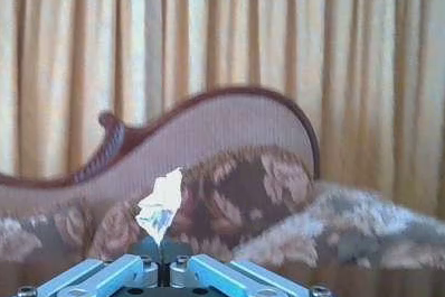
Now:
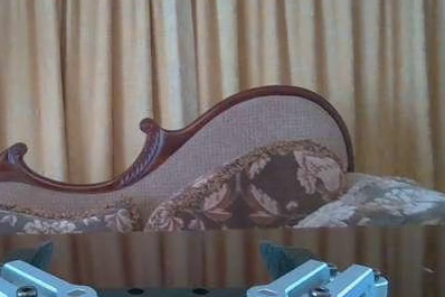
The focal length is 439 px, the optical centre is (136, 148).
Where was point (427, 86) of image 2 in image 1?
[393, 96]
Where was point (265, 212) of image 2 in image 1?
[228, 221]
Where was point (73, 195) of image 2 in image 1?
[21, 191]
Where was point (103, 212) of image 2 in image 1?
[53, 211]
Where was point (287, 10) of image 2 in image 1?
[260, 7]
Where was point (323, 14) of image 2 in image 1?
[296, 14]
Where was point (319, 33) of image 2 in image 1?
[290, 33]
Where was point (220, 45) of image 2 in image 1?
[189, 38]
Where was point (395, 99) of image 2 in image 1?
[361, 106]
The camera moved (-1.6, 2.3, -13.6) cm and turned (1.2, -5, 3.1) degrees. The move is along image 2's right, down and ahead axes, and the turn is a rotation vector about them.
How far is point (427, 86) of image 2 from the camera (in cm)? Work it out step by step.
In image 1: (393, 96)
Lens distortion: small
Corrected for the turn = (393, 96) rotated by (-1.2, 5, -3.1) degrees = (443, 87)
Parallax in x = 443 - 427 = 16 px
Pixels from centre = 443 - 136 = 307 px
Depth = (focal length · move right - pixels from centre · move ahead) / parallax = (439 · (-1.6) - 307 · (-13.6)) / 16 = (-702.4 - (-4175.2)) / 16 = 3472.8 / 16 = 217.1 cm
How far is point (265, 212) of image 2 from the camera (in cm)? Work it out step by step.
In image 1: (228, 221)
Lens distortion: small
Corrected for the turn = (228, 221) rotated by (-1.2, 5, -3.1) degrees = (273, 226)
Parallax in y = 226 - 212 = 14 px
Pixels from centre = 226 - 148 = 78 px
Depth = (focal length · move down - pixels from centre · move ahead) / parallax = (439 · 2.3 - 78 · (-13.6)) / 14 = (1009.7 - (-1060.8)) / 14 = 2070.5 / 14 = 147.9 cm
